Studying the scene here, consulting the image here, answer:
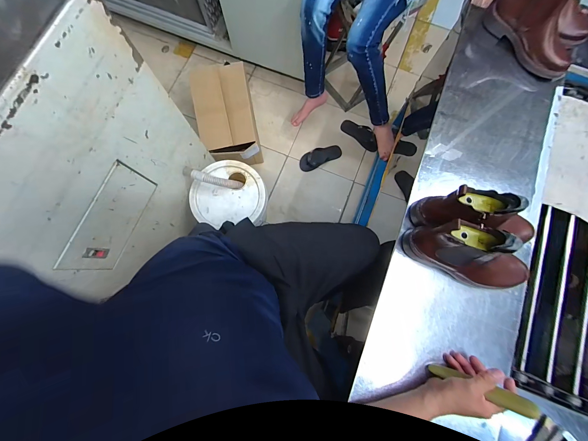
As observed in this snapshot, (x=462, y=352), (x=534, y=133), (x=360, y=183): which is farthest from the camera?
(x=360, y=183)

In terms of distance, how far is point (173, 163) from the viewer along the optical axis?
33.63 inches

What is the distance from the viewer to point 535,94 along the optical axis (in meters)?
0.673

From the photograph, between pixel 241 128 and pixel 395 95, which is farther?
pixel 395 95

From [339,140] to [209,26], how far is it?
919 mm

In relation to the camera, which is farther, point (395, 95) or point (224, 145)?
point (395, 95)

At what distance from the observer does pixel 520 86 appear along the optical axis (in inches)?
27.53

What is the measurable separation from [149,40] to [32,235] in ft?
4.899

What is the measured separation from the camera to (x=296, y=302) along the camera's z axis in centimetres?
56.9

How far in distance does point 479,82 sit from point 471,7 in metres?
0.224

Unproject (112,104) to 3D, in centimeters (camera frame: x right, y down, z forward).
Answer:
(-41.2, -26.4, 56.2)

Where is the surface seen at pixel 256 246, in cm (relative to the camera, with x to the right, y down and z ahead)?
(-7.9, 5.6, 52.4)

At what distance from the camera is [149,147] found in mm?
718

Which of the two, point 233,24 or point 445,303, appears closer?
point 445,303

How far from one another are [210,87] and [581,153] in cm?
137.9

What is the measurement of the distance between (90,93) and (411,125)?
1156 millimetres

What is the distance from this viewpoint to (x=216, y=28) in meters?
1.336

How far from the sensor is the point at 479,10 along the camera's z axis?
721 millimetres

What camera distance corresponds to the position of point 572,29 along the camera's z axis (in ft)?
2.083

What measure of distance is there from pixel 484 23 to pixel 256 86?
110.3 cm

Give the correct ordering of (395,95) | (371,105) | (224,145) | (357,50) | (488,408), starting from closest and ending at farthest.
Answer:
(488,408)
(357,50)
(371,105)
(224,145)
(395,95)

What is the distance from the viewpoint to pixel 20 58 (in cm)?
38.7

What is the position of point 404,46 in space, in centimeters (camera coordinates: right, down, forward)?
(67.6, -106.1, 150.9)
